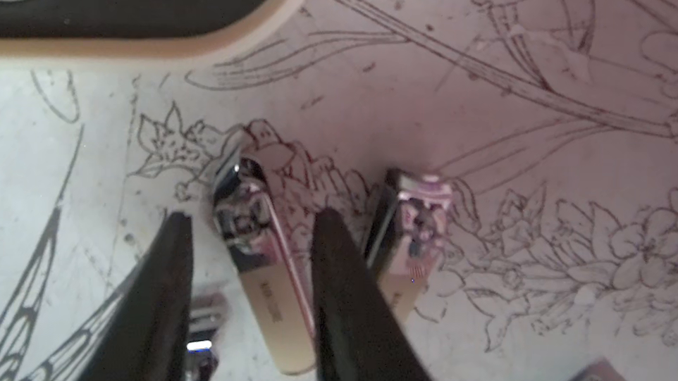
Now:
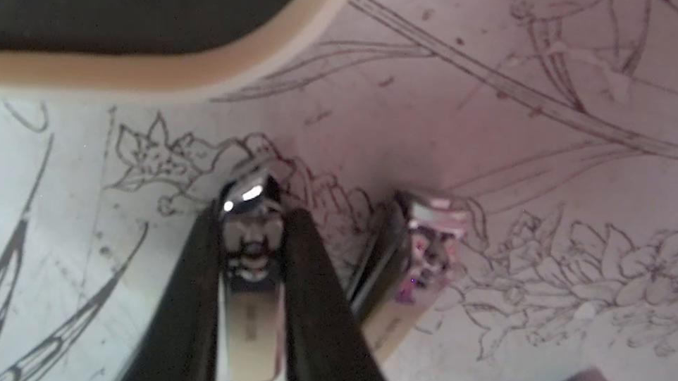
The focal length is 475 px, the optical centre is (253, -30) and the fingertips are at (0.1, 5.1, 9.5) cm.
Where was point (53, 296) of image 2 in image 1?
[82, 286]
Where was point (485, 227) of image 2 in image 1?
[475, 207]
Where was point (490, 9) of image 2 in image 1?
out of view
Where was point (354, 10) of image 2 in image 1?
[335, 3]
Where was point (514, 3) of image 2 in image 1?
out of view
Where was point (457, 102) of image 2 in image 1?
[434, 84]
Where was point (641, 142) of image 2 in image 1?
[608, 118]
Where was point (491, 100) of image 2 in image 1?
[464, 81]
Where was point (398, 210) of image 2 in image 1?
[389, 186]
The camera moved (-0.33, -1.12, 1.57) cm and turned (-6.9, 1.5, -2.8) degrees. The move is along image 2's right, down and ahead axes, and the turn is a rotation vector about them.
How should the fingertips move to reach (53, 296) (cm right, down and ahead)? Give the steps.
In image 1: (82, 286)
Lens distortion: small
Without the rotation = (82, 286) rotated by (6.9, -1.5, 2.8) degrees = (67, 204)
Parallax in y = 204 - 296 = -92 px
Pixels from centre = 204 - (-30) = 234 px
Depth = (focal length * move down - pixels from centre * move ahead) / parallax = (475 * (-1.12) - 234 * 1.57) / (-92) = (-532 - 367.38) / (-92) = -899.38 / (-92) = 9.8 cm
Right of the camera ≈ -4.1 cm
Down from the camera ≈ 6.3 cm
From the fingertips = (right, down, depth) - fingertips = (-4.1, 6.3, 9.8) - (0.1, 5.1, 9.5) = (-4.2, 1.2, 0.3) cm
Would the fingertips close on that exact spot? maybe
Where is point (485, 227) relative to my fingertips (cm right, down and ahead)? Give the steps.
In image 1: (475, 207)
Lens distortion: small
Without the rotation = (475, 207) rotated by (6.9, -1.5, 2.8) degrees = (440, 147)
Parallax in y = 147 - 227 = -80 px
Pixels from centre = 147 - (-30) = 177 px
Depth = (focal length * move down - pixels from centre * move ahead) / parallax = (475 * (-1.12) - 177 * 1.57) / (-80) = (-532 - 277.89) / (-80) = -809.89 / (-80) = 10.1 cm
Right of the camera ≈ 4.9 cm
Down from the camera ≈ 5.1 cm
From the fingertips = (right, down, depth) - fingertips = (4.9, 5.1, 10.1) - (0.1, 5.1, 9.5) = (4.8, 0.0, 0.6) cm
Would the fingertips close on that exact spot? maybe
